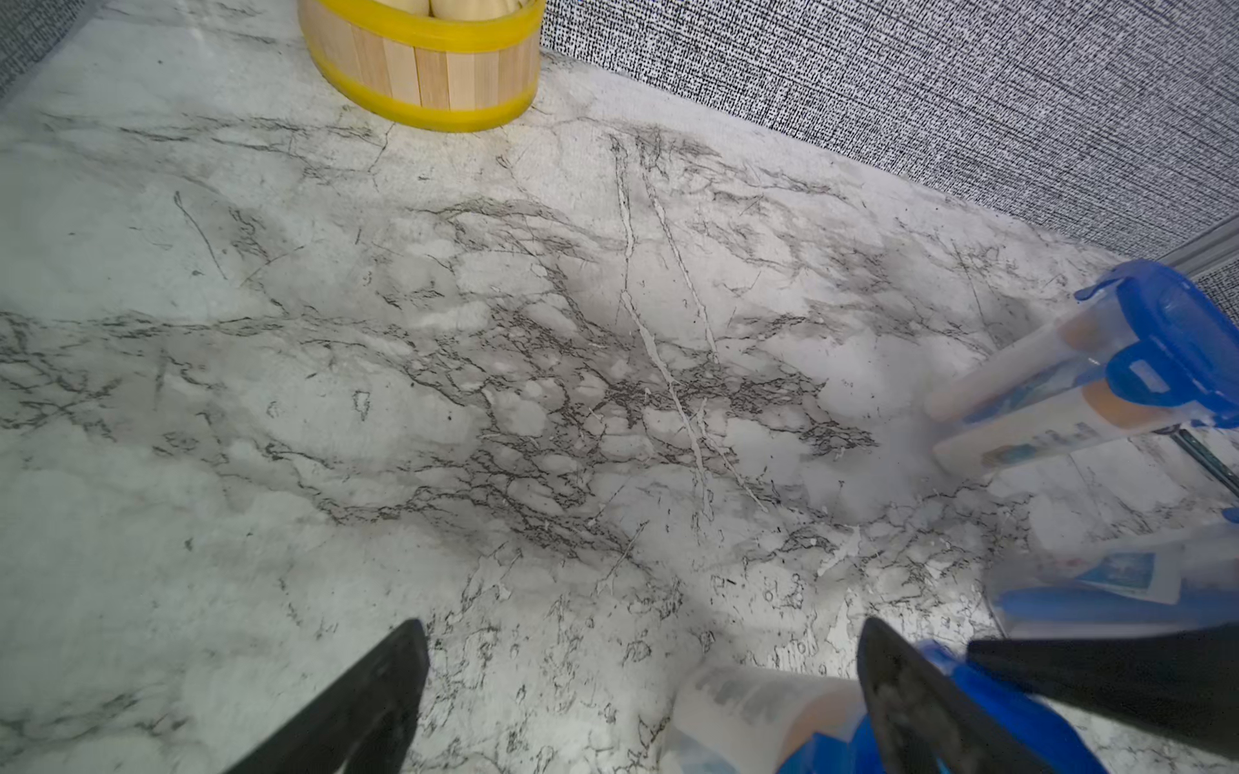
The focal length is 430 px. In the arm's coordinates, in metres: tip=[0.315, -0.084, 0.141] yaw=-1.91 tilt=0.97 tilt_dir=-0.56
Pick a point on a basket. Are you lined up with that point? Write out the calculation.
Basket: at (436, 73)
Where the gripper would land, going straight down: (549, 633)
Offset right in the picture ~ -0.102 m
Offset up in the picture ~ 0.296 m
Picture right, in the arm's axes = (cos(yaw), sin(yaw)) = (cos(-1.91), sin(-1.91)) = (-0.333, -0.943)
Picture up, in the arm's axes = (-sin(yaw), cos(yaw)) = (0.943, -0.333)
Move = offset right * picture right + offset up * picture up = -0.102 * (-0.333, -0.943) + 0.296 * (0.943, -0.333) = (0.313, -0.002) m
Goal = tip + move = (0.315, -0.084) + (0.313, -0.002) = (0.628, -0.086) m
Distance to move = sqrt(0.313**2 + (-0.002)**2) = 0.313 m
Lined up (within 0.02 m)? 0.313 >= 0.02, so no
